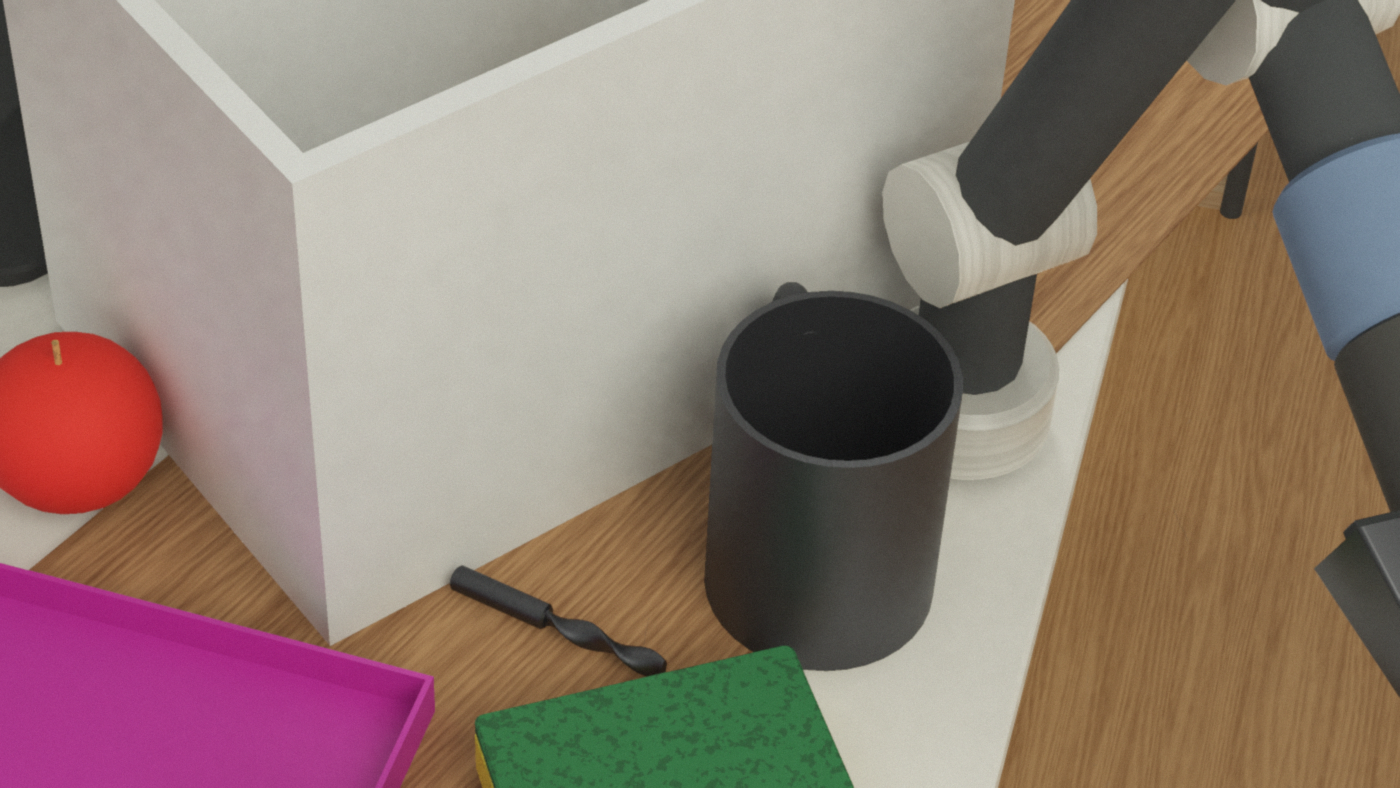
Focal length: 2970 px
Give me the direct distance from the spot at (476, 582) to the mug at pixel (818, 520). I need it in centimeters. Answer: 14.0
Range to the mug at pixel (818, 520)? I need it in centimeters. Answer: 99.8
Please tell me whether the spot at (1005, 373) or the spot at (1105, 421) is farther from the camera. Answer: spot at (1105, 421)
